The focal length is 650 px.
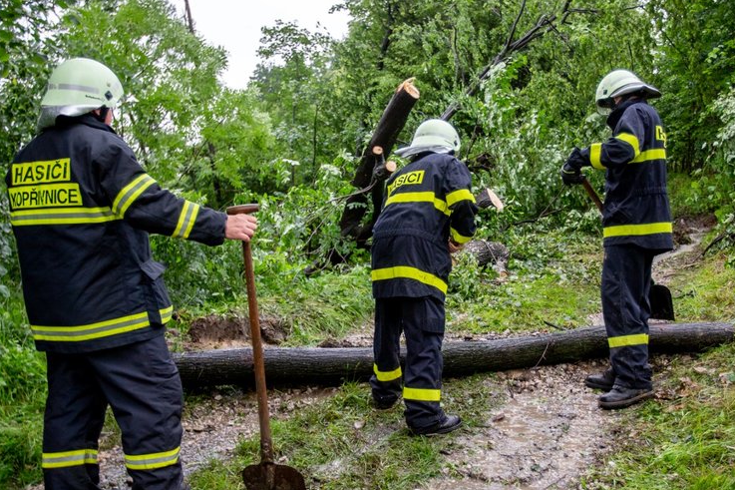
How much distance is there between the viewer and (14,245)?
4.80m

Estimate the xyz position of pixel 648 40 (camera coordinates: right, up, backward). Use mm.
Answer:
(4701, 3414, -10981)

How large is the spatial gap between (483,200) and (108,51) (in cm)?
486

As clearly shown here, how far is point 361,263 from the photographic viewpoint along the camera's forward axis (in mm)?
7934

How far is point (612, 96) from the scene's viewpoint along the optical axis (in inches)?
183

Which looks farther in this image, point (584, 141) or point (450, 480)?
point (584, 141)

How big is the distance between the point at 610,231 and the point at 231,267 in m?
3.67

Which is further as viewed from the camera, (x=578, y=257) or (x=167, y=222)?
(x=578, y=257)

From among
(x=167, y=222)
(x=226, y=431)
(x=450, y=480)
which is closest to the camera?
(x=167, y=222)

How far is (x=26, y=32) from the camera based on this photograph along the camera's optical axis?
14.0 ft

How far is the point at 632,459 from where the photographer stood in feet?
11.5

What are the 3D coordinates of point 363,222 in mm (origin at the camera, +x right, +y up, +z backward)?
(-52, 293, -8376)

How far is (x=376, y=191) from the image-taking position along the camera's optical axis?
790 cm

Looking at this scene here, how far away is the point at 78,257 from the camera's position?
9.66 ft

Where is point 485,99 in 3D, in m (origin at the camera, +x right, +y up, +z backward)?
(1.73, 2.13, -9.60)

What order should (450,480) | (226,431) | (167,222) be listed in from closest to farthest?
(167,222)
(450,480)
(226,431)

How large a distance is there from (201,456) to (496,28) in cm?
1266

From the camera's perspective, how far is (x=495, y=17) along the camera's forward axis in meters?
15.6

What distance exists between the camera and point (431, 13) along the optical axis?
16051 mm

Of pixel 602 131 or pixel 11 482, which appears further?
pixel 602 131

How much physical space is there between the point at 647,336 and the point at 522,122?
5.98 m

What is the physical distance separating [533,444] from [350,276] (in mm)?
3458

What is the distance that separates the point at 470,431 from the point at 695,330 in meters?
2.08
